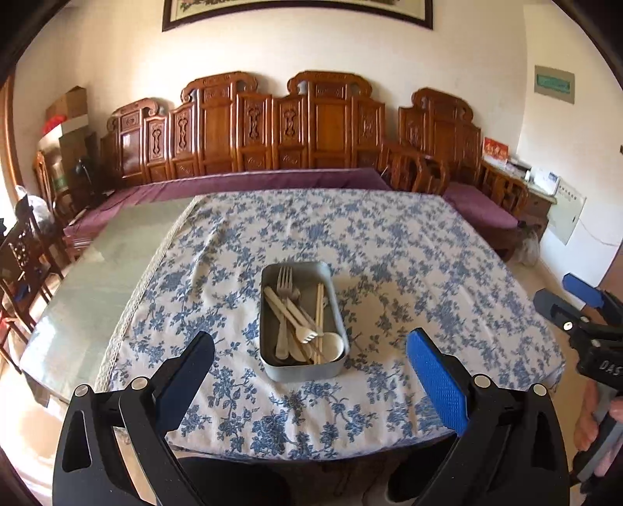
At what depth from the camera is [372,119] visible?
1270 mm

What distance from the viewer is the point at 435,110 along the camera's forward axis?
121.9 cm

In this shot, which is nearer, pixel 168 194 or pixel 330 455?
pixel 330 455

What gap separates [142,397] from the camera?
5.9 centimetres

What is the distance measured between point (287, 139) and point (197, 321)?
126.7cm

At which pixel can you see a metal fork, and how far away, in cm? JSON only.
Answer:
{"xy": [281, 283], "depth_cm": 44.5}

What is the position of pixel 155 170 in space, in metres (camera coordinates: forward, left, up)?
(1.315, 1.087, 0.656)

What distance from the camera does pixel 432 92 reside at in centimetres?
114.9

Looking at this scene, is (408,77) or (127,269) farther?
(408,77)

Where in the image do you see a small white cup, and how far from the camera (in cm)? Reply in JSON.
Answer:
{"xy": [332, 344], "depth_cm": 34.5}

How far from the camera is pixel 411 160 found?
0.986 m

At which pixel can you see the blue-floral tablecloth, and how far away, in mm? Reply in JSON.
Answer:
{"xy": [409, 272], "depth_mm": 514}

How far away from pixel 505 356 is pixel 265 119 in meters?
1.561

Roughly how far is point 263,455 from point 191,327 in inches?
9.97

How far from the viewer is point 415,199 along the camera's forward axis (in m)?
0.838

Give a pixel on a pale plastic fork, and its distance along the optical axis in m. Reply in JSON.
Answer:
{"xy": [307, 332], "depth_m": 0.357}

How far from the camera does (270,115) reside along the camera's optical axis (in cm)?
124.1

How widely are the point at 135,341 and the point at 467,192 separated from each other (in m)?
1.710

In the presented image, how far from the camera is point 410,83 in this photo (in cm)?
115.7

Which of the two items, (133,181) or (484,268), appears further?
(133,181)

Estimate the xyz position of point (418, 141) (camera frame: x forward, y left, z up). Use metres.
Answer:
(1.336, -0.718, 0.829)
